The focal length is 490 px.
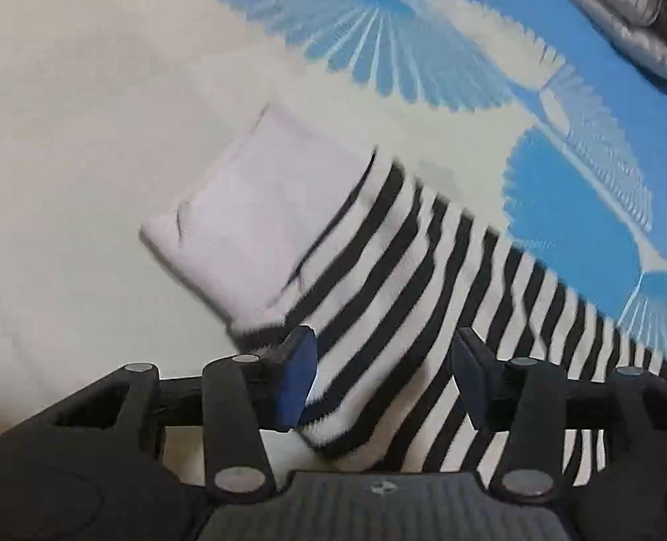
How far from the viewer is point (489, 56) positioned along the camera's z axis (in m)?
0.363

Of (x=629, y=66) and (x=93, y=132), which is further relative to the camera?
(x=629, y=66)

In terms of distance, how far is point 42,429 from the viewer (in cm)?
6.9

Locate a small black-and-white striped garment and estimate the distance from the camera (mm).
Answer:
(401,301), 217 mm

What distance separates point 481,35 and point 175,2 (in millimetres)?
260

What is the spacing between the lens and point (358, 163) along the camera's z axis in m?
0.248

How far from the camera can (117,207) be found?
7.52 inches

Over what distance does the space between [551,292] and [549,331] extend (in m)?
0.027

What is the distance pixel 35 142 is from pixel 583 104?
433 mm

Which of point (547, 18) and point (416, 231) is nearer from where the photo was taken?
point (416, 231)

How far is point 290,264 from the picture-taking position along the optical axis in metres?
0.205

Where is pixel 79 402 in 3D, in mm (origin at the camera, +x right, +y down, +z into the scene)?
(-49, 26, 84)

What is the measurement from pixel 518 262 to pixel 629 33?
0.492m

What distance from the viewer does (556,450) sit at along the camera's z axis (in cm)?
6.7

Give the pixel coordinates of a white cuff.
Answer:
(263, 209)

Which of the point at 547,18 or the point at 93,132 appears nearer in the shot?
the point at 93,132

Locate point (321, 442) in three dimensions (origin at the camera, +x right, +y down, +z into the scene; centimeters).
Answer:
(-0.6, 6.3, 17.3)

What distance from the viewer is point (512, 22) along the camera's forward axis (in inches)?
16.62

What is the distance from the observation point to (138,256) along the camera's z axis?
7.30 inches
